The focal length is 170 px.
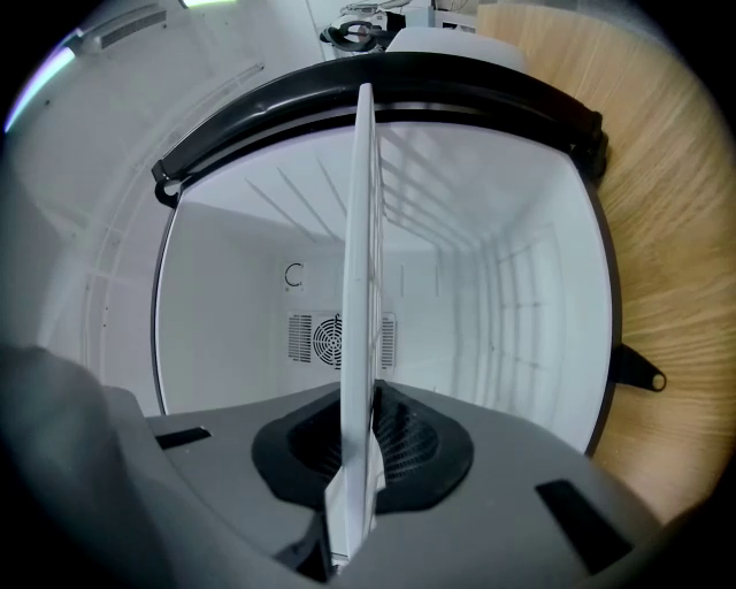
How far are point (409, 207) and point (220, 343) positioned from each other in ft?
0.978

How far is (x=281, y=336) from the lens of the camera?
0.983 feet

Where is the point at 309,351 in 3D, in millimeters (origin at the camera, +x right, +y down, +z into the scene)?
(-105, 98, 290)

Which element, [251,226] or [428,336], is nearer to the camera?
[251,226]

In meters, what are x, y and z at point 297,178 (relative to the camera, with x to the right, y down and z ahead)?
(-0.068, -0.109, 0.138)

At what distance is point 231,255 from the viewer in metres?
0.209

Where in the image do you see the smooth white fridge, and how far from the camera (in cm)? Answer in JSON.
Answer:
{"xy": [229, 287], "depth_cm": 20.8}

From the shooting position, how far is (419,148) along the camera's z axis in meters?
0.112

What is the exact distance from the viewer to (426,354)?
0.870ft

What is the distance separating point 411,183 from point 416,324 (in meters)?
0.201

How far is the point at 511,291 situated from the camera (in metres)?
0.191

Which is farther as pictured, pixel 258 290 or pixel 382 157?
pixel 258 290

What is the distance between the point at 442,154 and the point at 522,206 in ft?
0.369

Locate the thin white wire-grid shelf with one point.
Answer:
(365, 229)

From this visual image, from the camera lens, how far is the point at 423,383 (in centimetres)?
26.1

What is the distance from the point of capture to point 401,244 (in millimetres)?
272

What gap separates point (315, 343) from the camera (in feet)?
0.948

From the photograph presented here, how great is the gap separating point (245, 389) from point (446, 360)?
324 millimetres
